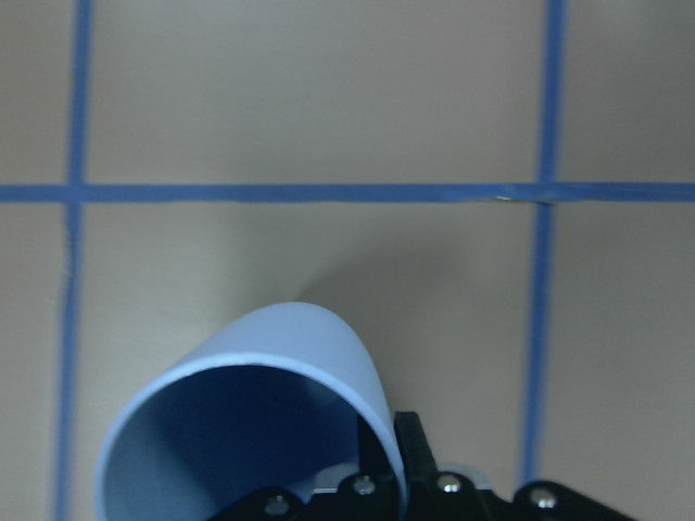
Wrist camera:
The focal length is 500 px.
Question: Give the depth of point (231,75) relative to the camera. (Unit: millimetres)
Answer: 253 mm

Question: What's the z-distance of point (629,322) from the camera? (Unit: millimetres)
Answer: 253 mm

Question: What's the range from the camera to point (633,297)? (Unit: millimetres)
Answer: 253 mm

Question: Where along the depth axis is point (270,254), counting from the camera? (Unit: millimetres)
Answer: 254 mm

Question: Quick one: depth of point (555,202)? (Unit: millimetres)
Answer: 253 mm

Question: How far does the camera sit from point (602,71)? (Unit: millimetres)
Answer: 253 mm

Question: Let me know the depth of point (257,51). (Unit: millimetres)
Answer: 253 mm

